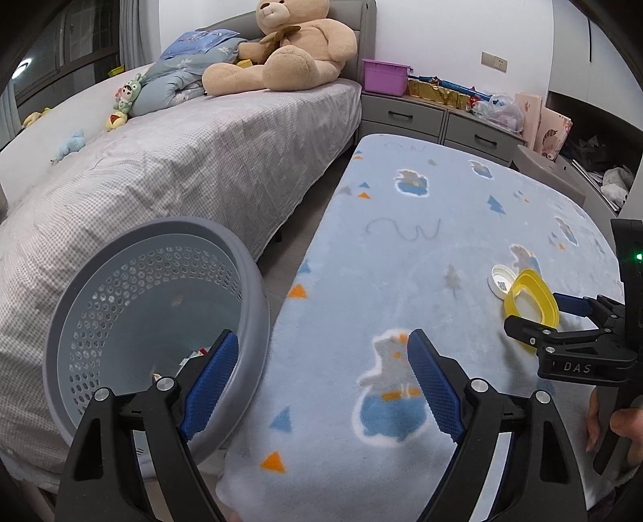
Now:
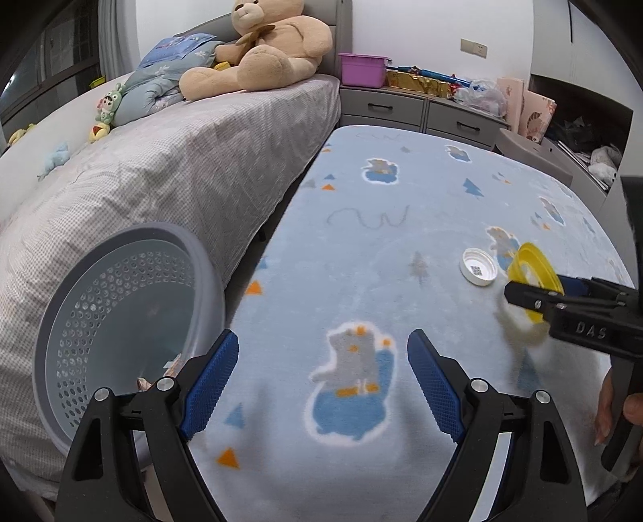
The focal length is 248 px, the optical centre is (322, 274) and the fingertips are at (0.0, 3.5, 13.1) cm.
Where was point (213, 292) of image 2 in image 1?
[260, 293]
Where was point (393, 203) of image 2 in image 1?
[426, 216]
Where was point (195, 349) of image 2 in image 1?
[244, 349]
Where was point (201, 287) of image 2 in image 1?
[248, 287]
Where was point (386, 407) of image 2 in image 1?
[426, 410]
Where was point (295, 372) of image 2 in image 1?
[342, 376]
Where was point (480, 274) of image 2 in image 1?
[506, 290]
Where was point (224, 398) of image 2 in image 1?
[269, 401]
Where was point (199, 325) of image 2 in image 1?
[248, 326]
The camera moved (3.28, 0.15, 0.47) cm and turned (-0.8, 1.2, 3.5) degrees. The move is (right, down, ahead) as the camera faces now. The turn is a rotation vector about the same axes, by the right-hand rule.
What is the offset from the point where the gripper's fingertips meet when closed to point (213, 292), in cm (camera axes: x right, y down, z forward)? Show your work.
In image 1: (260, 293)
Lens distortion: too large to triangulate
Depth by eye ≈ 16.9 cm
Right of the camera ≈ -8.0 cm
Down from the camera ≈ 1.3 cm
Offset = (right, down, depth) - fingertips = (-8.0, 1.3, 16.9) - (0.0, 3.5, 13.1) = (-8.0, -2.2, 3.8) cm
Is that point where the fingertips would close? no
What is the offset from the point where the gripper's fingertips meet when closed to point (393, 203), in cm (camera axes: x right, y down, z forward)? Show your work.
In image 1: (426, 216)
Lens distortion: too large to triangulate
Depth by eye ≈ 27.7 cm
Right of the camera ≈ 8.3 cm
Down from the camera ≈ -8.4 cm
Offset = (right, down, depth) - fingertips = (8.3, -8.4, 27.7) - (0.0, 3.5, 13.1) = (8.3, -11.9, 14.6) cm
Is that point where the fingertips would close? no
